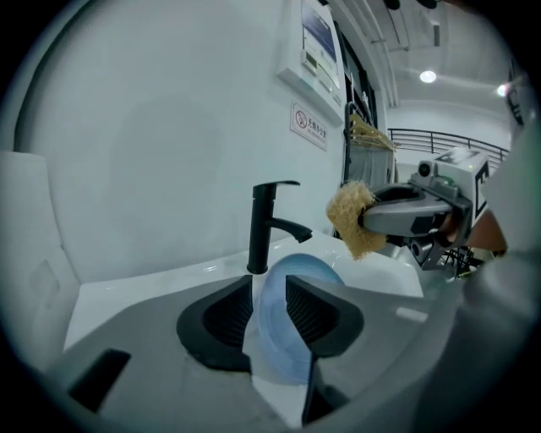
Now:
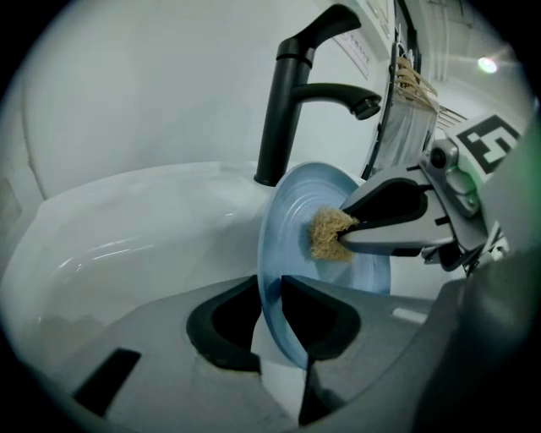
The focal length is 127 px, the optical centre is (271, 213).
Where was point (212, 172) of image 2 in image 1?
[219, 267]
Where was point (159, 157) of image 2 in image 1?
[177, 254]
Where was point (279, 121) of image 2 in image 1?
[258, 238]
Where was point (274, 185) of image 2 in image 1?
[261, 272]
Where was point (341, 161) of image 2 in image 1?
[314, 224]
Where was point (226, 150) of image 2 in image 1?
[224, 244]
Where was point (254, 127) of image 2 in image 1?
[242, 225]
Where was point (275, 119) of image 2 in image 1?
[256, 237]
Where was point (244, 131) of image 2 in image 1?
[236, 229]
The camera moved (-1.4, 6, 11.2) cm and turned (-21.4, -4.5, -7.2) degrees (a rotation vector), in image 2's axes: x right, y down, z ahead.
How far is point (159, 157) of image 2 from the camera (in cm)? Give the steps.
In image 1: (177, 254)
Lens distortion: too large to triangulate
Depth ≈ 15.8 cm
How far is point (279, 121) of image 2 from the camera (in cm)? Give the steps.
In image 1: (258, 238)
Lens distortion: too large to triangulate
Depth ≈ 12.8 cm
